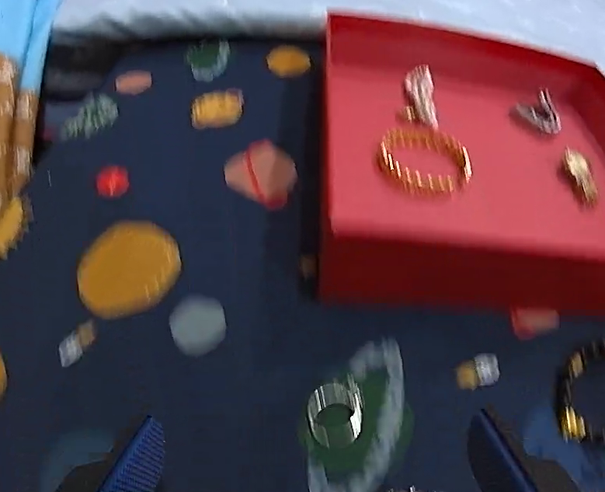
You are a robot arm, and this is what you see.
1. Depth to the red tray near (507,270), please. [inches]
7.5 inches
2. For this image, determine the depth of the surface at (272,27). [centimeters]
37.2 centimeters
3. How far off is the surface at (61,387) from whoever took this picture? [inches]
7.0 inches
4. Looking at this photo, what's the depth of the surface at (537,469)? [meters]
0.078 meters
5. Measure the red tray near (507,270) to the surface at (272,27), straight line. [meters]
0.287 meters
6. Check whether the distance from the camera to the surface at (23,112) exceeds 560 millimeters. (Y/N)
N
